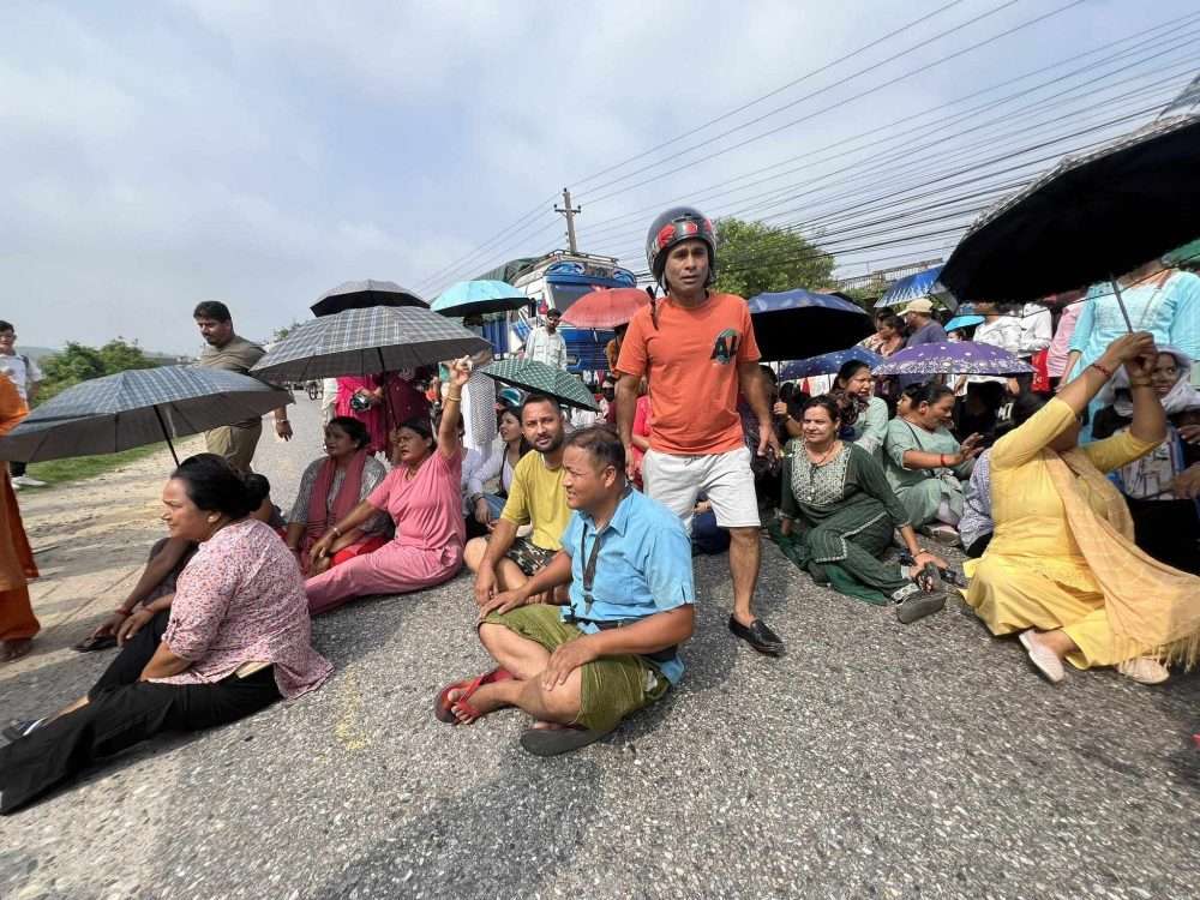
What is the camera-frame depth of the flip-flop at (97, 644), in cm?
321.7
